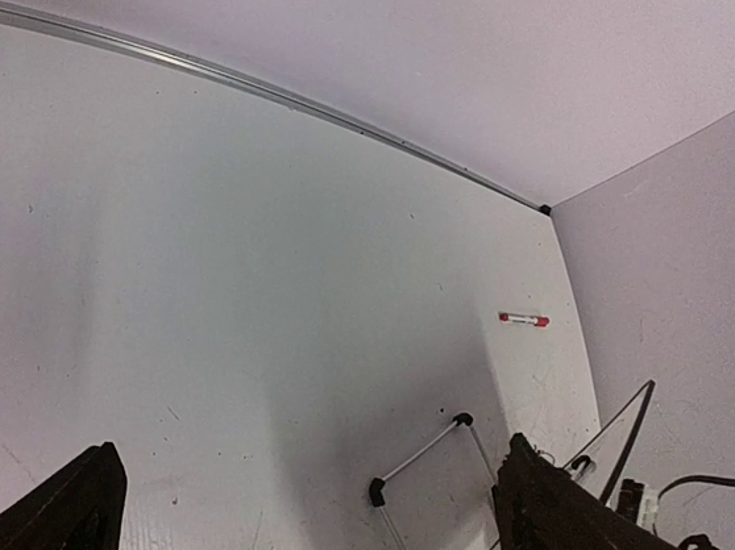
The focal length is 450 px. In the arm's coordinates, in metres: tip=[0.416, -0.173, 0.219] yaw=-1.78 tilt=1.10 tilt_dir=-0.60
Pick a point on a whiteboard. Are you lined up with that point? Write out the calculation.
Whiteboard: pixel (185, 271)
Spot straight below the gripper: (108, 463)
Gap right in the image ≈ 0.036 m
Gap up in the image ≈ 0.148 m
Image right, in the arm's axes = (cos(yaw), sin(yaw)) = (cos(-1.78), sin(-1.78)) = (-0.208, -0.978)
Image up, in the arm's axes = (-sin(yaw), cos(yaw)) = (0.978, -0.208)
Move = gap right × image right + gap up × image up = 0.036 × (-0.208, -0.978) + 0.148 × (0.978, -0.208) = (0.137, -0.066) m
New position = tip + move = (0.416, -0.173) + (0.137, -0.066) = (0.553, -0.239) m
Length of the move = √(0.137² + (-0.066)²) = 0.152 m
Lined up (within 0.02 m)? 0.152 ≥ 0.02, so no
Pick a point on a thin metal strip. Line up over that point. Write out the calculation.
Thin metal strip: pixel (77, 34)
Spot straight below the gripper: (108, 463)
Gap right in the image ≈ -0.121 m
Gap up in the image ≈ 0.348 m
Image right, in the arm's axes = (cos(yaw), sin(yaw)) = (cos(-1.78), sin(-1.78)) = (-0.208, -0.978)
Image up, in the arm's axes = (-sin(yaw), cos(yaw)) = (0.978, -0.208)
Move = gap right × image right + gap up × image up = -0.121 × (-0.208, -0.978) + 0.348 × (0.978, -0.208) = (0.366, 0.046) m
New position = tip + move = (0.416, -0.173) + (0.366, 0.046) = (0.782, -0.127) m
Length of the move = √(0.366² + 0.046²) = 0.369 m
Lined up already (within 0.02 m)? 0.369 ≥ 0.02, so no
